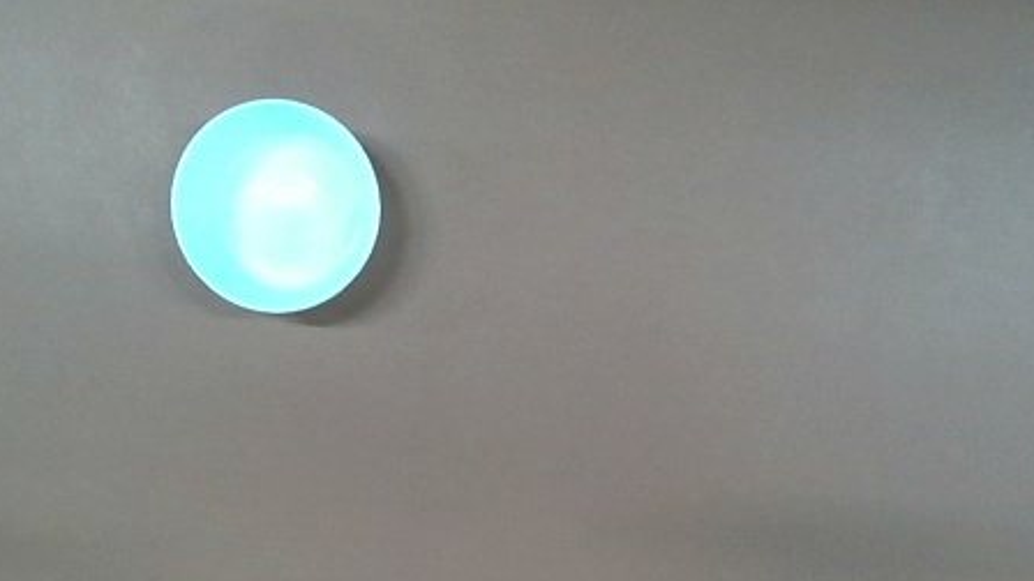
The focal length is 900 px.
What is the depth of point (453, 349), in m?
0.561
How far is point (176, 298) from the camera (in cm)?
56.1
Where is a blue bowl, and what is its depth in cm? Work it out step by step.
Position in the image: (273, 208)
Opposite edges: (275, 100), (275, 314)
Size in pixels = 314 - 100 = 214 px
Physical size ≈ 12.2 cm
Distance from the camera = focal length · physical size / size in pixels = 900 · 12.2 / 214 = 51.3 cm
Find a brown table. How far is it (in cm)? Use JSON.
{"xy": [813, 335], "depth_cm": 55.4}
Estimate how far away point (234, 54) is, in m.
0.541
